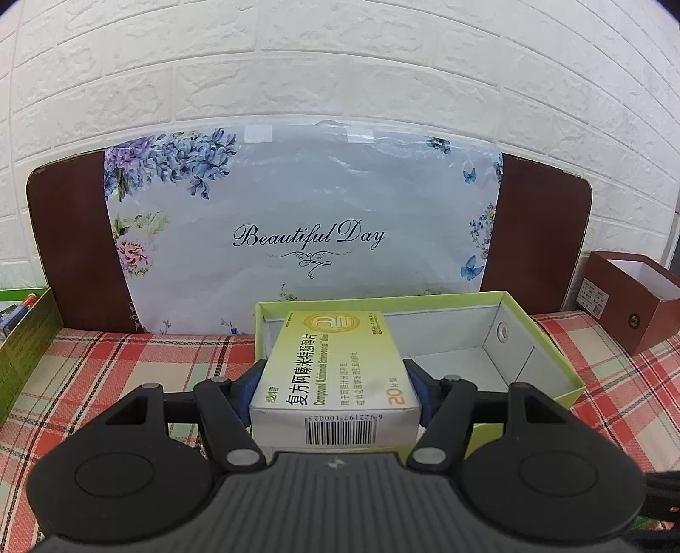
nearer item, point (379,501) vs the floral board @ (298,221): Point (379,501).
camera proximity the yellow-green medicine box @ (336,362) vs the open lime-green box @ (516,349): The yellow-green medicine box.
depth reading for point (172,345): 0.36 m.
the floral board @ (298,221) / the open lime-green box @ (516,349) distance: 0.28 m.
